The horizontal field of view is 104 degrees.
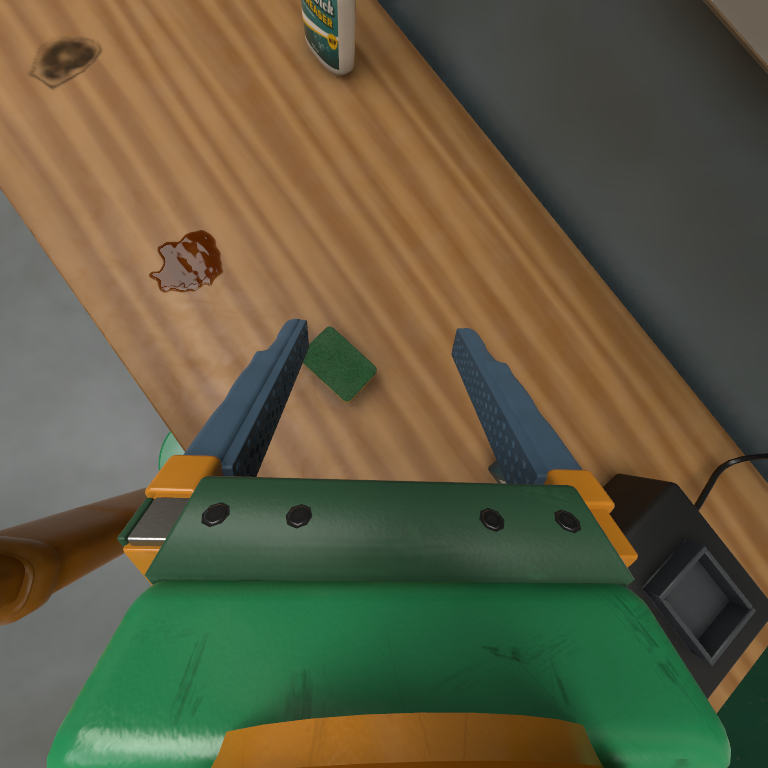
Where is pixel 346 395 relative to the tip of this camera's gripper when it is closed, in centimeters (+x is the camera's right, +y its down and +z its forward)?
(-5.0, 4.2, 23.8)

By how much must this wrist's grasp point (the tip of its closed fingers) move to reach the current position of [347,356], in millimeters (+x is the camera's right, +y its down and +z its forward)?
(-49, -12, 246)

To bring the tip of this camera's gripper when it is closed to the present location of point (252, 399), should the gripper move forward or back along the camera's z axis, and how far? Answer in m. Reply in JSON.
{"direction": "back", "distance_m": 0.067}

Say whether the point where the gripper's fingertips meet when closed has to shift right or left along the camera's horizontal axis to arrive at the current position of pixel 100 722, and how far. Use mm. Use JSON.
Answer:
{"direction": "left", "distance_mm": 31}

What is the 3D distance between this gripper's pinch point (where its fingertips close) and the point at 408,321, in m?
0.309

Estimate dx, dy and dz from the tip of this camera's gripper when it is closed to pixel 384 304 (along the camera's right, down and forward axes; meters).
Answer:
(0.002, -0.098, 0.298)

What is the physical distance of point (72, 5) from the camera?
0.476m

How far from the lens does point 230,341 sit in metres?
0.428

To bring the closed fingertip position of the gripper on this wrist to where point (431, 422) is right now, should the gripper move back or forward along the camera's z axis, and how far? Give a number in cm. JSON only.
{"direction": "forward", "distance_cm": 27.9}

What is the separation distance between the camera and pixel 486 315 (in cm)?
48.2

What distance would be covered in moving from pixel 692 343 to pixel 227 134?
0.823 meters

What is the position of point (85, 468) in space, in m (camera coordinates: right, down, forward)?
(-1.141, 0.323, 1.137)

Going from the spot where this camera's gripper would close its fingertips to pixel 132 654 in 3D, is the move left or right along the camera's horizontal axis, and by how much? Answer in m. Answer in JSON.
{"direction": "left", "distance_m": 0.031}

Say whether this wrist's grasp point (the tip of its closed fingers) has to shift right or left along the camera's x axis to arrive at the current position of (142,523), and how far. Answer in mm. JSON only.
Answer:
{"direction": "left", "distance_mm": 48}

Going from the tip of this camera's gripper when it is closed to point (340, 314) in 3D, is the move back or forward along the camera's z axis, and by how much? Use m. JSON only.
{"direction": "forward", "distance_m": 0.287}

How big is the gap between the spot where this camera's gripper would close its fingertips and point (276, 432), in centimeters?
30.7

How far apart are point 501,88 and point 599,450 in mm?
610

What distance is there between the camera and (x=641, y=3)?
32.6 cm

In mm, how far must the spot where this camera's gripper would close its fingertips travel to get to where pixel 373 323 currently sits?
299

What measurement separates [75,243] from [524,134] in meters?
0.716
